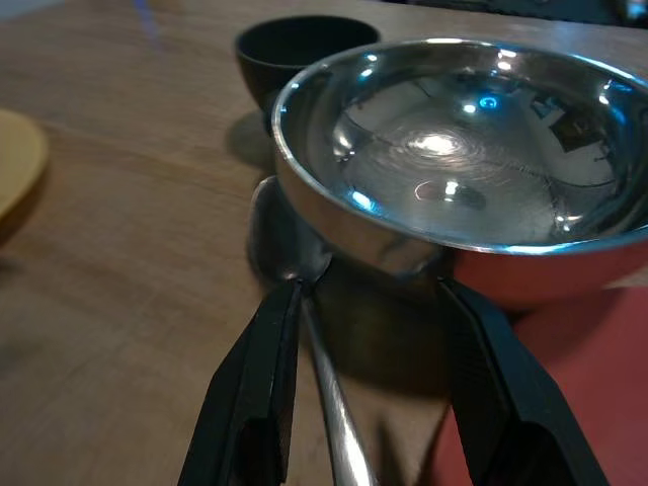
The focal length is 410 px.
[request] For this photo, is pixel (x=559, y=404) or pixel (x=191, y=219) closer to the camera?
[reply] pixel (x=559, y=404)
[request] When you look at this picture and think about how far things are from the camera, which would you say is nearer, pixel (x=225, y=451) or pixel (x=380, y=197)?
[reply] pixel (x=225, y=451)
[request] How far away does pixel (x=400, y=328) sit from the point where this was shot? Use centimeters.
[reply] 16cm
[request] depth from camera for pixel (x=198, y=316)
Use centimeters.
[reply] 17cm
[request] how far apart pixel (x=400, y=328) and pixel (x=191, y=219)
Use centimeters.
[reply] 12cm
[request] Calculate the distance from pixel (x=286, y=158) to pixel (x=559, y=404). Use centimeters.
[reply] 10cm
